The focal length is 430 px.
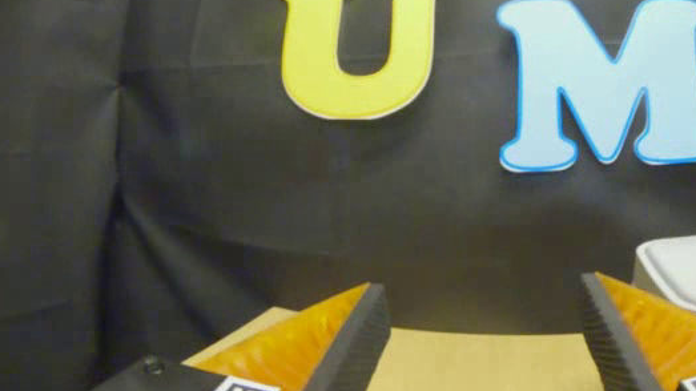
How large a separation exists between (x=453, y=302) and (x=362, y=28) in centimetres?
62.1

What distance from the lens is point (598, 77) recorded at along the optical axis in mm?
597

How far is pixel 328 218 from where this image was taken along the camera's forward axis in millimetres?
841

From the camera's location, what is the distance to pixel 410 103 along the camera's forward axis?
73.9 cm

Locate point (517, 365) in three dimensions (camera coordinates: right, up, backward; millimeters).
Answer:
(265, -359, -667)

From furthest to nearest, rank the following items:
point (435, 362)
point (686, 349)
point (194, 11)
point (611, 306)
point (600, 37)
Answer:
1. point (194, 11)
2. point (435, 362)
3. point (600, 37)
4. point (611, 306)
5. point (686, 349)

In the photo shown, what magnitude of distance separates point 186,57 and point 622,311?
0.996m

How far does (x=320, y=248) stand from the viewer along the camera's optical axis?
0.863 metres

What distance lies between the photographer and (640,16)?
1.791 feet

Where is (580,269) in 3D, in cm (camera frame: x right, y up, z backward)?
(40.7, -17.4, -69.0)

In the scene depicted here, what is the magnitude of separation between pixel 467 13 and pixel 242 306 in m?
0.878

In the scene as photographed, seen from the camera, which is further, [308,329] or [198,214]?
[198,214]

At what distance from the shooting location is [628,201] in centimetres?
63.2

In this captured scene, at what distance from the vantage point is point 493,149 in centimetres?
70.3

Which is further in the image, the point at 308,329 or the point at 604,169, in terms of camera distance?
the point at 604,169

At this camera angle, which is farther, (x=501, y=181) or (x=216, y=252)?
(x=216, y=252)

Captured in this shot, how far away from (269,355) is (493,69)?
2.283ft

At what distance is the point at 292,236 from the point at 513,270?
43.8cm

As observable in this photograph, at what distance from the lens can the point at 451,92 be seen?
27.95 inches

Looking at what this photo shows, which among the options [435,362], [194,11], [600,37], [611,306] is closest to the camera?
[611,306]

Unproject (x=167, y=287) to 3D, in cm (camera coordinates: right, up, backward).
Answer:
(-49.8, -30.1, -106.2)

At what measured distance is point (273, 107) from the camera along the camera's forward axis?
83.7 cm

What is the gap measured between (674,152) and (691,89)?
0.134 metres
